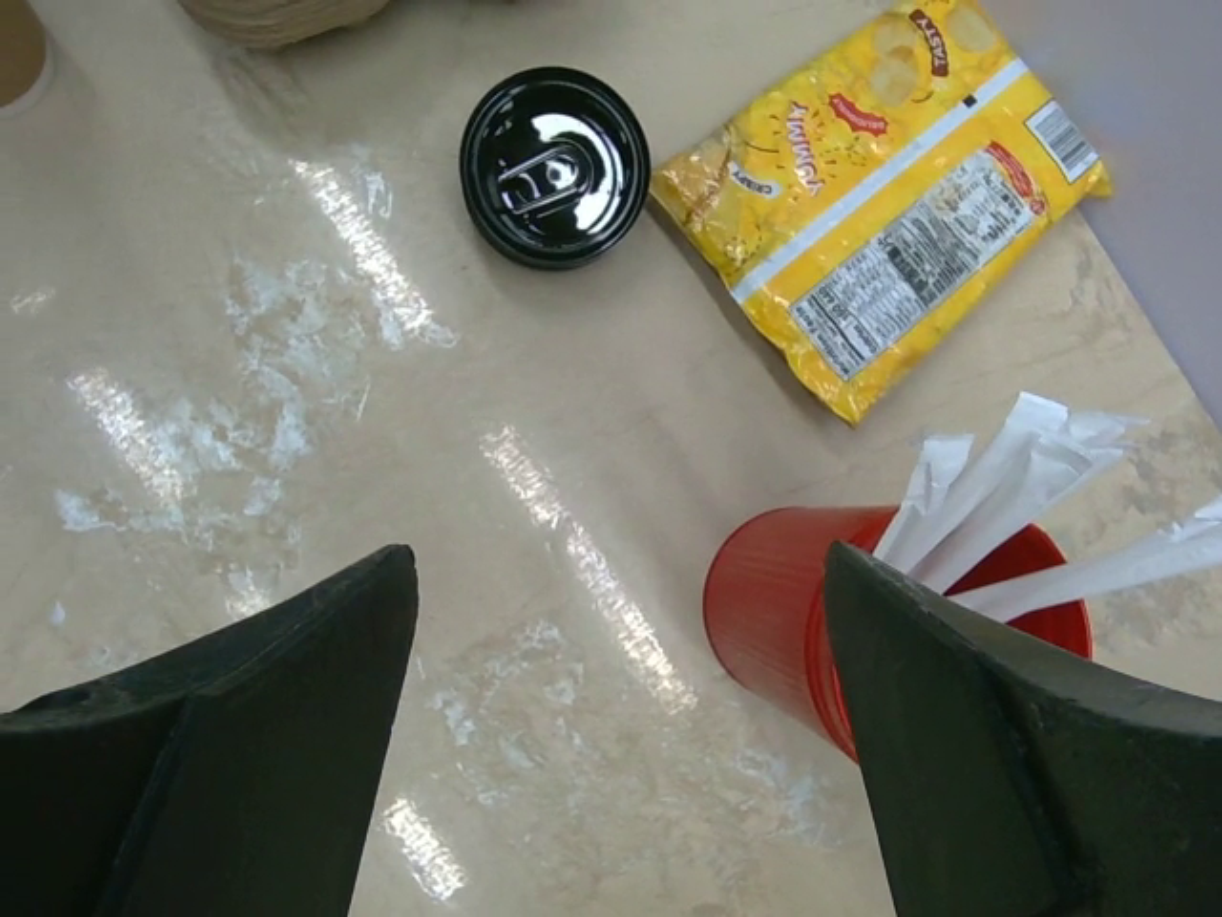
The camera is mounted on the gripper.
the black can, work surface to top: 2 inches
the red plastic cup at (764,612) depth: 13 inches
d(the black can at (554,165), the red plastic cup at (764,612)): 9 inches
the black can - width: 4 inches
